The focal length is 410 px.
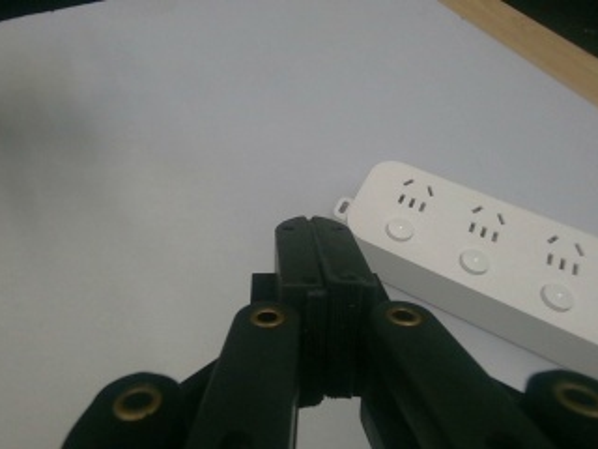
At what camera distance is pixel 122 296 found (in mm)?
230

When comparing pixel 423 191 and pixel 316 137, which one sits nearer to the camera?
pixel 423 191

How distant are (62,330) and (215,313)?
8.6 cm

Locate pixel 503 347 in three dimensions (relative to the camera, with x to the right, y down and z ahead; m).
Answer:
(0.112, 0.067, 0.233)

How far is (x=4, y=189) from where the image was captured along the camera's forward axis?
0.267m

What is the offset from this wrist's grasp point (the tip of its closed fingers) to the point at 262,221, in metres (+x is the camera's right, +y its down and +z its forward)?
(-0.024, -0.008, 0.157)

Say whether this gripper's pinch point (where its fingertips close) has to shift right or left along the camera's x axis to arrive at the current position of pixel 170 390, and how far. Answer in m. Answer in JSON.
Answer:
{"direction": "left", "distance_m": 0.017}

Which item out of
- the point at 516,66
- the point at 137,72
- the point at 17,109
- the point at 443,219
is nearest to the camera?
the point at 443,219

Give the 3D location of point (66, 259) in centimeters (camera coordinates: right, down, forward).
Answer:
(-14.5, 2.2, 24.1)

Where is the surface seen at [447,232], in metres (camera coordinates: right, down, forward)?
(0.083, 0.005, 0.235)

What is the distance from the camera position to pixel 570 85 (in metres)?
0.384

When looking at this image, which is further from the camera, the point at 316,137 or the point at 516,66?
the point at 516,66

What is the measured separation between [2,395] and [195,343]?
99 millimetres

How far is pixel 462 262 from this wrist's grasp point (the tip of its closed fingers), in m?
0.141

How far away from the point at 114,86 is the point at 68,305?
20.4 centimetres

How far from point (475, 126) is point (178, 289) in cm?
26.4

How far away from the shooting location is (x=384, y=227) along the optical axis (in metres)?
0.234

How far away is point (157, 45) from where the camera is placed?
37.8 centimetres

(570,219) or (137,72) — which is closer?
(570,219)

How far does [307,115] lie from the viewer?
33.4 centimetres

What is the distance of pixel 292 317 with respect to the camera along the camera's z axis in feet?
0.237

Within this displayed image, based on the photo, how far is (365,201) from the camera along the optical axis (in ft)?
0.803

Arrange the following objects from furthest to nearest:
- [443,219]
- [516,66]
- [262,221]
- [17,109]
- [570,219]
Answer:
1. [516,66]
2. [17,109]
3. [570,219]
4. [262,221]
5. [443,219]

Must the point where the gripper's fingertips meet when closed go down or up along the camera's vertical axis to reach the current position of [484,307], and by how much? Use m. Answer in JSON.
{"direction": "down", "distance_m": 0.037}

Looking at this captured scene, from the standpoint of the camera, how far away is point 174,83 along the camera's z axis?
34.7cm

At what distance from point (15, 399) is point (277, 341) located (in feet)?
0.660

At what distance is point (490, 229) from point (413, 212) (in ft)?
0.141
